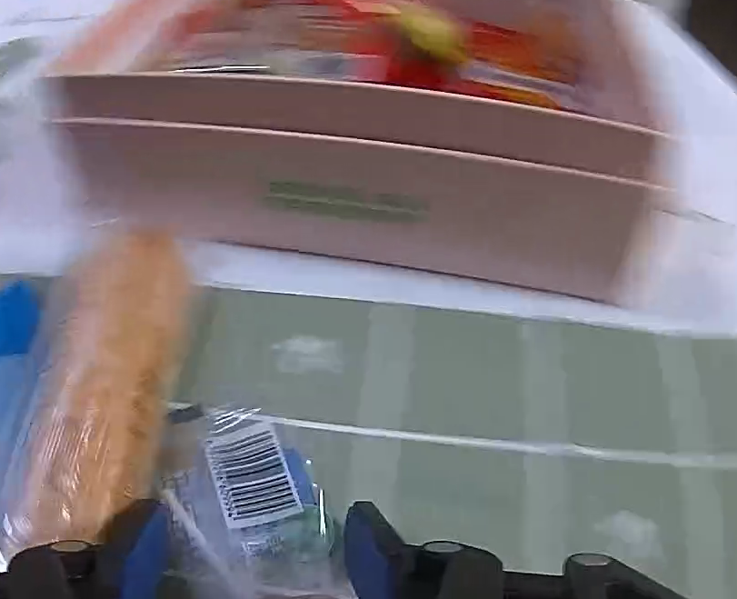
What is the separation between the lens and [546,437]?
185 millimetres

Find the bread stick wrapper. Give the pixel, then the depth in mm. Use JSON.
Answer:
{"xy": [260, 480], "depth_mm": 134}

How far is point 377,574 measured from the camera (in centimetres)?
10.0

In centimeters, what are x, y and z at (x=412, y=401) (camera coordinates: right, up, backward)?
(1.3, -2.9, -19.3)

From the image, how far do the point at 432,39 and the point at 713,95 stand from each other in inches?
6.57

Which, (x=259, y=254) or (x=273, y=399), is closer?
(x=273, y=399)

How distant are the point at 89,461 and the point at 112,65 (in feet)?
0.535

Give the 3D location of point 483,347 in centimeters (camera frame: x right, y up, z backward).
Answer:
(3.5, -1.4, -20.6)

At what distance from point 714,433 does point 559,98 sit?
15.6 centimetres

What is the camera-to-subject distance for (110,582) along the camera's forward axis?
84mm

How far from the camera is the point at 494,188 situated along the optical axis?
0.637ft

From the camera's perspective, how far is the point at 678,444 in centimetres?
18.4

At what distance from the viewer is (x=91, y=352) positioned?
0.513ft

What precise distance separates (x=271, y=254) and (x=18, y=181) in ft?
0.423

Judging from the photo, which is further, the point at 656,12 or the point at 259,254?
the point at 656,12

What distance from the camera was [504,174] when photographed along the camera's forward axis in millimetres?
190

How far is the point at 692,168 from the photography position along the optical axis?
0.277 m

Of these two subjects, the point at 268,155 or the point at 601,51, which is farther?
the point at 601,51
